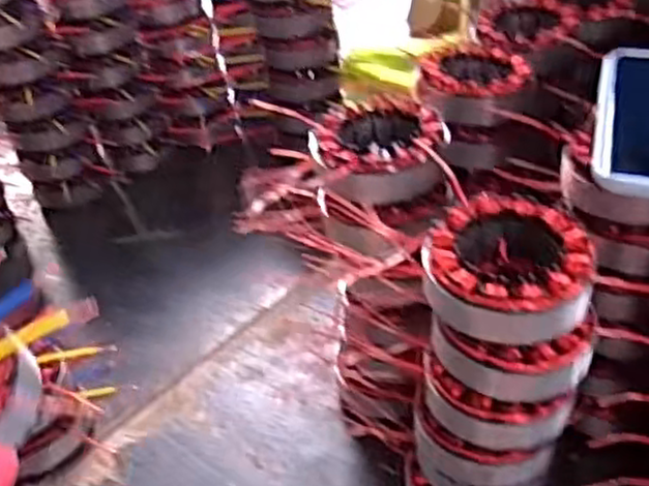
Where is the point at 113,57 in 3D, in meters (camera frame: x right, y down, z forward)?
(-0.227, -0.200, 0.836)

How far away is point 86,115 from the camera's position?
84.2 cm

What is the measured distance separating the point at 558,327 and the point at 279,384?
11.88 inches

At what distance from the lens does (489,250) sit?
426mm

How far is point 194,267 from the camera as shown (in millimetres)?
779

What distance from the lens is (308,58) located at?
0.842 metres

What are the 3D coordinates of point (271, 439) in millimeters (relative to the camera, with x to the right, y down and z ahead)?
(-41, 153, 589)

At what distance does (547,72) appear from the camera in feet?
2.040

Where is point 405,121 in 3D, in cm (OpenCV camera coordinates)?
(5.5, -8.3, 52.0)

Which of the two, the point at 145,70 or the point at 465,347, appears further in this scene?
the point at 145,70

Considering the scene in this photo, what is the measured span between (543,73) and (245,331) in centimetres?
33.9

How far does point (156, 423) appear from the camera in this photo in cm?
61.1

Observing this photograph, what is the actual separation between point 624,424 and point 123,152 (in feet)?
2.052

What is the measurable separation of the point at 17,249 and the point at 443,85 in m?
0.529

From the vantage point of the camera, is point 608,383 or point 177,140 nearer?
point 608,383

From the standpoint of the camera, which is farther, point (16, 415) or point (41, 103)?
point (41, 103)

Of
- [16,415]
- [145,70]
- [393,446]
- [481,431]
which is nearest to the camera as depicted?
[16,415]

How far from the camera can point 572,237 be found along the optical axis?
39.7cm

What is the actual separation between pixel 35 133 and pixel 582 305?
62.2 cm

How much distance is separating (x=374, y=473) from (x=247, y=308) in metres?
0.219

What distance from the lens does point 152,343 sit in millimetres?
686

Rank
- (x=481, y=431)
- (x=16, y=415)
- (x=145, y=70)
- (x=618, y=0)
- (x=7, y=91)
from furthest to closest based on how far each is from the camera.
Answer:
(x=145, y=70)
(x=7, y=91)
(x=618, y=0)
(x=481, y=431)
(x=16, y=415)

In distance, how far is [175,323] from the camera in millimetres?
710
